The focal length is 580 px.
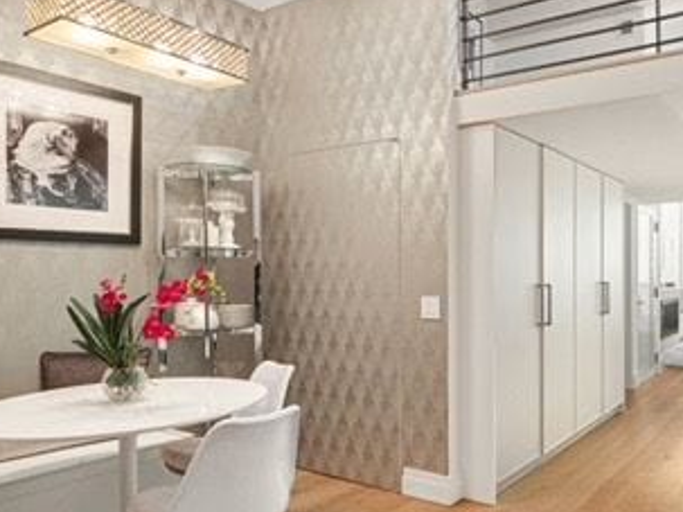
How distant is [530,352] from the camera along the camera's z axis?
372cm

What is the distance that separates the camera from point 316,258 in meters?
4.06

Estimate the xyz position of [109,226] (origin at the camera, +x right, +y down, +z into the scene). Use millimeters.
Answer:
(-1263, -160, 3732)

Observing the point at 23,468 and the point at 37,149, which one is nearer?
the point at 23,468

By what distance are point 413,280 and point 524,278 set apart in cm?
76

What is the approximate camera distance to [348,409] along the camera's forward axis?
3.85 metres

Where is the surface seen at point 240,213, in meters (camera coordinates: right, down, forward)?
(-0.61, -0.28, 4.13)

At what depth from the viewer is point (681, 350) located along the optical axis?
25.7 feet

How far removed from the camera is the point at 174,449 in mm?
2918

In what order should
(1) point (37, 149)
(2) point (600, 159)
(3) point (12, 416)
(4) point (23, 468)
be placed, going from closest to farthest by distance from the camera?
(3) point (12, 416), (4) point (23, 468), (1) point (37, 149), (2) point (600, 159)

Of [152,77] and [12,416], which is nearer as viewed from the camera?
[12,416]

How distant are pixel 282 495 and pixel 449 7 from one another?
109 inches

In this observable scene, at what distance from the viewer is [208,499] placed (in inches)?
75.6

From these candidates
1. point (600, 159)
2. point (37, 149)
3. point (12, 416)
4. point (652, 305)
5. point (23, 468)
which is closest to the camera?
point (12, 416)

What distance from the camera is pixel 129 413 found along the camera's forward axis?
2.32 meters

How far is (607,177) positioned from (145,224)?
148 inches

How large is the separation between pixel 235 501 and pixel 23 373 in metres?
1.95

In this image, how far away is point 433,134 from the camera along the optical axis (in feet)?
11.3

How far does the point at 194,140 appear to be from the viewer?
414 cm

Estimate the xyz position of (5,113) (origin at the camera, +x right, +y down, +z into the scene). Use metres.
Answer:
(-1.61, -0.70, 3.39)

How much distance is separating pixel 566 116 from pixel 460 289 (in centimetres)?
117

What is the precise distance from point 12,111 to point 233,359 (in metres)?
1.87

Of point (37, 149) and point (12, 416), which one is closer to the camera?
point (12, 416)
